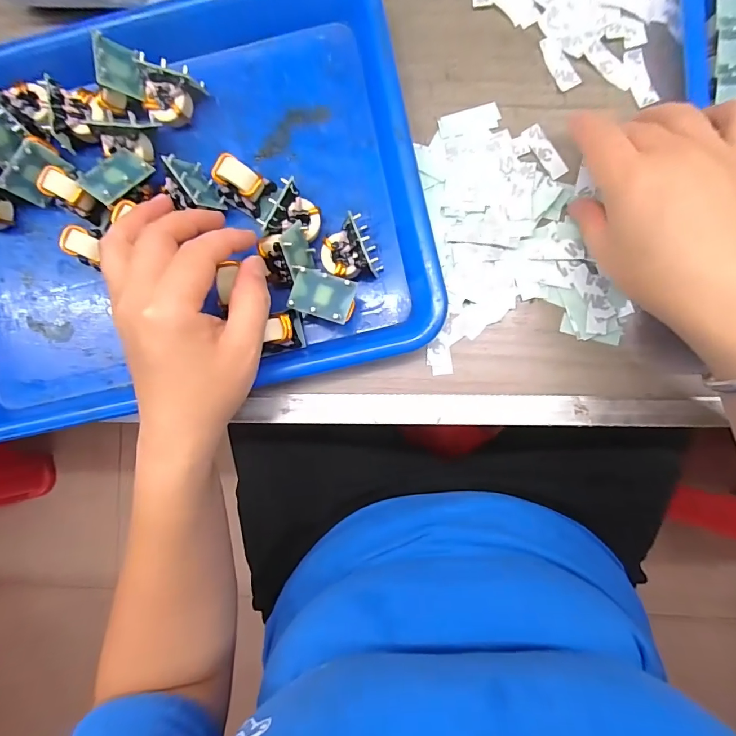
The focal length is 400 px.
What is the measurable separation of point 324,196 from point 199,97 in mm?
111

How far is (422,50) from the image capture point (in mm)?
275

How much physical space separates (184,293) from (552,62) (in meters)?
0.280

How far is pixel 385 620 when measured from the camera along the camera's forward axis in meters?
0.266

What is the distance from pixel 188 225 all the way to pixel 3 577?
2.040 meters

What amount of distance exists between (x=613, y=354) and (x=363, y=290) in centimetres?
16.8

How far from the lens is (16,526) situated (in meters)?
1.529

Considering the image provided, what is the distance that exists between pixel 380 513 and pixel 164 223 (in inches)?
10.29

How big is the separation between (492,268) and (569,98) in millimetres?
125

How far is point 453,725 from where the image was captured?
168 millimetres

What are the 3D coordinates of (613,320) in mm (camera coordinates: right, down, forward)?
(159, -31, 262)

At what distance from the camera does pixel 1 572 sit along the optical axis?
4.974ft

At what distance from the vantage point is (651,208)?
0.624 ft

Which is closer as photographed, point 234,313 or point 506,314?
point 234,313

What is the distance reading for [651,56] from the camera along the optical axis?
0.264 m

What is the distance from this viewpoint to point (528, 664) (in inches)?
7.52

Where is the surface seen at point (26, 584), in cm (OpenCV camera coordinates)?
(-137.1, 87.1, 162.0)

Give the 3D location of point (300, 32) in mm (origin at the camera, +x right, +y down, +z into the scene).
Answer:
(-46, -229, 275)

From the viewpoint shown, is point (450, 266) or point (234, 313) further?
point (450, 266)

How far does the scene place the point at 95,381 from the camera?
27.9cm

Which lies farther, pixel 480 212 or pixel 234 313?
pixel 480 212
